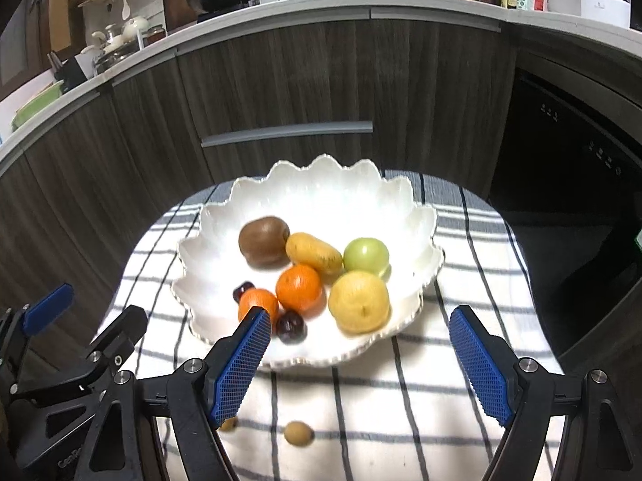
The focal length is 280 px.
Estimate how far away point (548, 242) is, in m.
0.598
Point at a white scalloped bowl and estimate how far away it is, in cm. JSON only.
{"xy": [332, 202], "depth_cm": 36.7}
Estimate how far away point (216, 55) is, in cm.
59.1
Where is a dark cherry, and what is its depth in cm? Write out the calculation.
Pixel: (289, 327)
Edge pixels: (280, 316), (302, 340)
Apparent span = sqrt((302 - 280)**2 + (340 - 316)**2) = 33 px
Actual span ~ 3.0 cm
Distance = focal length * actual span / apparent span = 280 * 3.0 / 33 = 25.5 cm
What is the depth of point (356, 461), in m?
0.168
